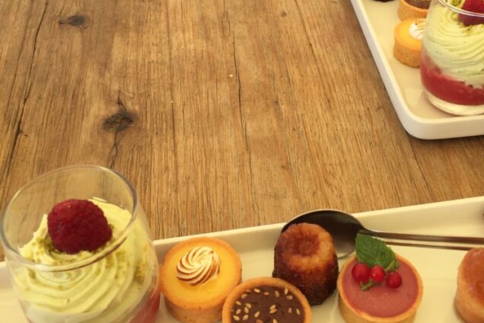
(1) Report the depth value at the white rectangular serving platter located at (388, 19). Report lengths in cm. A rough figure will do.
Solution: 71
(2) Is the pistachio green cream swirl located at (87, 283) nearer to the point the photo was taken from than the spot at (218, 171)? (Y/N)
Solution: Y.
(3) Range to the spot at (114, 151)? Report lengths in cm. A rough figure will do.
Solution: 59
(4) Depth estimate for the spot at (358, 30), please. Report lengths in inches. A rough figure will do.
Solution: 28
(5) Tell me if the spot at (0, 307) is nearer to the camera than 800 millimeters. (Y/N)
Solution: Y.
